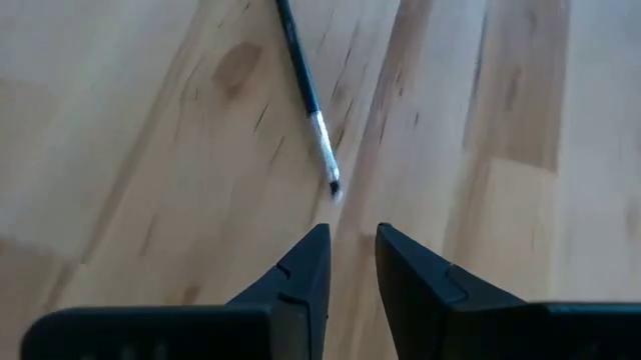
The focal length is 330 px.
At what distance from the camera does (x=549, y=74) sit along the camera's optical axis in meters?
0.161

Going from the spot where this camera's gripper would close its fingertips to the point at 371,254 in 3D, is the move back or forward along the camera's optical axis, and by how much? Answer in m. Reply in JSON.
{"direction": "forward", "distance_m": 0.022}

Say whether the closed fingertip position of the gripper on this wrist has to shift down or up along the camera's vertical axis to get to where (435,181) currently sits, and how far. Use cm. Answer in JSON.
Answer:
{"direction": "up", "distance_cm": 1.8}

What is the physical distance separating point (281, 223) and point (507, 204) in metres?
0.097

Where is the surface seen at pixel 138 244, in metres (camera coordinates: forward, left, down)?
(0.128, 0.074, 0.025)

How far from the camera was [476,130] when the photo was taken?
150 mm

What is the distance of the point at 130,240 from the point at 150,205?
0.051 ft

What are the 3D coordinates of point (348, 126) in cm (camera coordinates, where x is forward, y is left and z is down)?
(14.8, -1.0, -2.5)

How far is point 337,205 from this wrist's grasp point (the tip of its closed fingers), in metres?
0.029

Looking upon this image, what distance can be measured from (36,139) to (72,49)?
0.047 m

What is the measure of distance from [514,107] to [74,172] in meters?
0.200

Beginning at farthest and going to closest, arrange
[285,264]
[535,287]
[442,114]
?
[442,114] > [535,287] > [285,264]

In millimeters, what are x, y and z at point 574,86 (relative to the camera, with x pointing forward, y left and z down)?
(160, -123, -47)

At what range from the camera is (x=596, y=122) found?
15.4 cm

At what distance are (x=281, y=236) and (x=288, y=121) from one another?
52 millimetres

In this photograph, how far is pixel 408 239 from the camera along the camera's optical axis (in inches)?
3.64

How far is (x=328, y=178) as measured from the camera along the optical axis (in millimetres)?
140

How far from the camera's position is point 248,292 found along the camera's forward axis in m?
0.062

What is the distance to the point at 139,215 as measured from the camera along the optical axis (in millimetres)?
132

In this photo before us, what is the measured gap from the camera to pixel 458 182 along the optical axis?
0.465ft

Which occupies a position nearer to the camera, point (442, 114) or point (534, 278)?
point (534, 278)

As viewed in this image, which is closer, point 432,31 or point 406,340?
point 406,340

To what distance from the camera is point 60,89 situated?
147 millimetres

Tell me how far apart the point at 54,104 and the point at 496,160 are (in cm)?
20.1

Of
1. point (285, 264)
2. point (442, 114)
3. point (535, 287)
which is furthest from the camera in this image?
point (442, 114)

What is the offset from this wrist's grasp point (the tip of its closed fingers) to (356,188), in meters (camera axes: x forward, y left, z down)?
(0.030, -0.002, -0.015)
